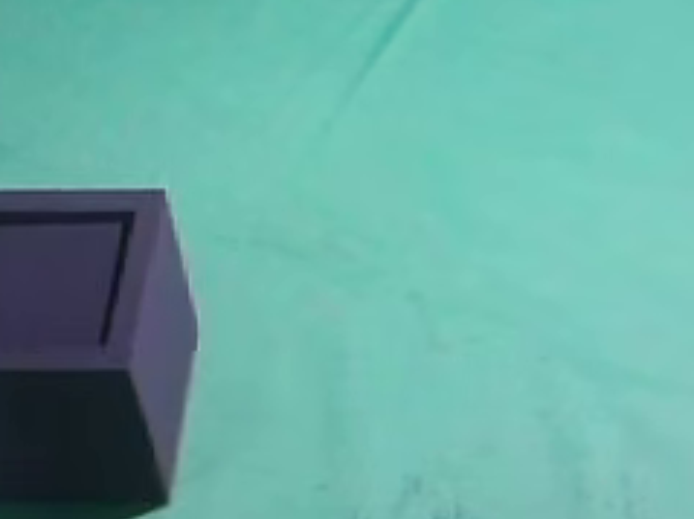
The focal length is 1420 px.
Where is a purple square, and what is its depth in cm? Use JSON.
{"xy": [39, 363], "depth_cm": 44.5}
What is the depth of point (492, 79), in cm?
64.1
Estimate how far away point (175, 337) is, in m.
0.51
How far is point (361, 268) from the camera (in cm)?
57.1
